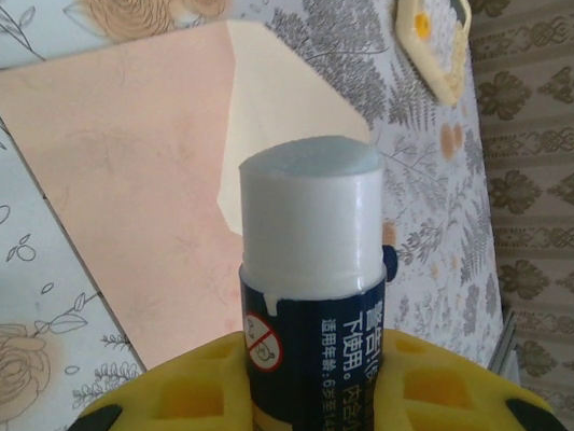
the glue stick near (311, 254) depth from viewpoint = 0.061m
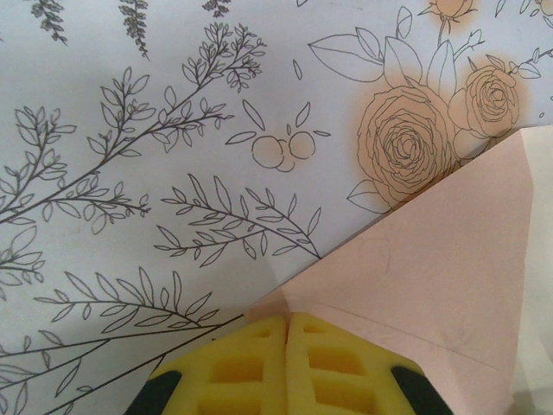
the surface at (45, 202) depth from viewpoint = 0.077m
